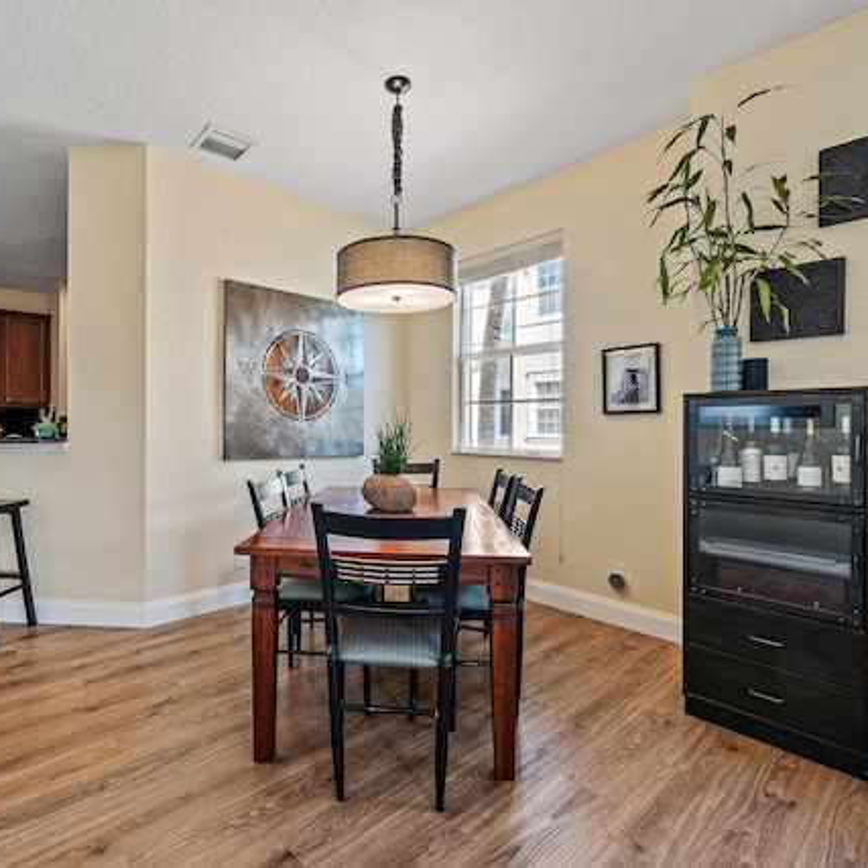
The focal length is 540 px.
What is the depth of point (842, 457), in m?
1.880
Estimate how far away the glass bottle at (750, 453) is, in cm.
209.0
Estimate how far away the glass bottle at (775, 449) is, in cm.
203.9
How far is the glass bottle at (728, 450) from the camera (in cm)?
214.6
